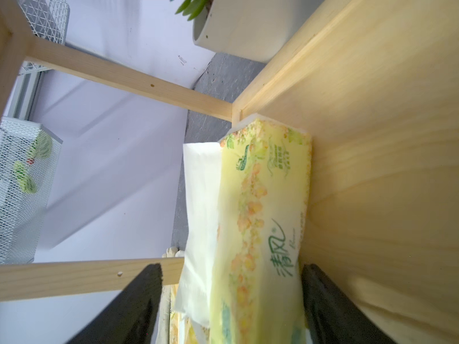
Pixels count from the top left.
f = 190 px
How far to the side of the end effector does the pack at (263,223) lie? Just about 14 mm right.
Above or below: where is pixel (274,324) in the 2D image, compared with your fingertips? In the 2D image, pixel (274,324) is below the fingertips.
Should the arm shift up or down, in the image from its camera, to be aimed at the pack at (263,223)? Go up.
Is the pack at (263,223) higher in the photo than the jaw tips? Yes.
